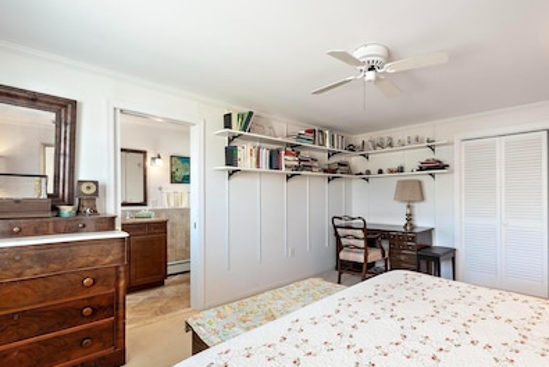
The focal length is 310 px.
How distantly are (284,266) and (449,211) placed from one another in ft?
8.03

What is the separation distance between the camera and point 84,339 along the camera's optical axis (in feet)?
7.19

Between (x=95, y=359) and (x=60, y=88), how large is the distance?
2094 millimetres

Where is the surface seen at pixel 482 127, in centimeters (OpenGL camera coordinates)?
(272, 72, -375)

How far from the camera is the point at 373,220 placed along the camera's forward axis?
16.4ft

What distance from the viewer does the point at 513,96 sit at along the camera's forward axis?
314cm

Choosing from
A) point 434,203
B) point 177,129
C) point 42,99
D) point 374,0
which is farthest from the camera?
point 177,129

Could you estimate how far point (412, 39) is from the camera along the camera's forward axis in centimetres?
204

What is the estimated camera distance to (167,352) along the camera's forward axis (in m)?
2.51

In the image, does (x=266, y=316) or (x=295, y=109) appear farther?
(x=295, y=109)

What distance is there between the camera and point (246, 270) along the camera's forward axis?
3848mm

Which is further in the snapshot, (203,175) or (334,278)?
(334,278)

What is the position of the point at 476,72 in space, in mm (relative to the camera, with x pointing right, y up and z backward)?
(1769, 952, -2553)

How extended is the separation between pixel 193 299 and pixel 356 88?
2.85 meters

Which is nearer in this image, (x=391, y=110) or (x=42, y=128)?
(x=42, y=128)

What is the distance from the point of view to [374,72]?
7.33 feet

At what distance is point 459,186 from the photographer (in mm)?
3936

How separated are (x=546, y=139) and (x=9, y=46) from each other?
5.14 m

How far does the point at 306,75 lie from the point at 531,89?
91.8 inches

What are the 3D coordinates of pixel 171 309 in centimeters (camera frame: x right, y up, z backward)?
(-112, -142, -347)

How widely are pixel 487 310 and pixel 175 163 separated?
503 cm

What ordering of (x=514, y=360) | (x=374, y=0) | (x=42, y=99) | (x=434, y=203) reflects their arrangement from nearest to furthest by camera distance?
(x=514, y=360), (x=374, y=0), (x=42, y=99), (x=434, y=203)

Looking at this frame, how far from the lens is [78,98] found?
9.00ft
